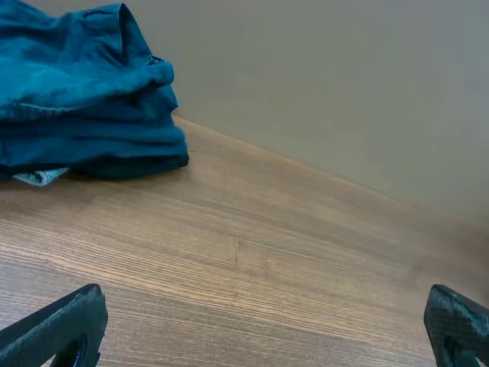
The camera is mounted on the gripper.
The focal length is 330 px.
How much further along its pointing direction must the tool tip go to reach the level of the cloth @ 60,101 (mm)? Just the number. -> 215
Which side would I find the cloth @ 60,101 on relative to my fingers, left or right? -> left
